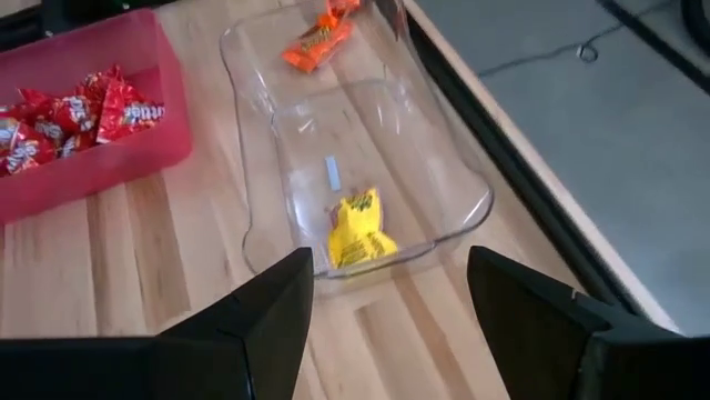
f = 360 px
Which side of the shiny red candy packet seen at column 131, row 115 are the jaws on in the picture, left or right?
Answer: right
To reach the shiny red candy packet seen at column 131, row 115, which way would the orange packet seen at column 308, row 51 need to slide across the image, right or left?
Answer: left
Along the horizontal axis, is the end effector left of the yellow candy packet seen at column 358, row 240? Yes or no?
Answer: no
When the shiny red candy packet seen at column 131, row 115 is moved to the orange packet seen at column 308, row 51, is the motion up or down in the image?
Answer: up
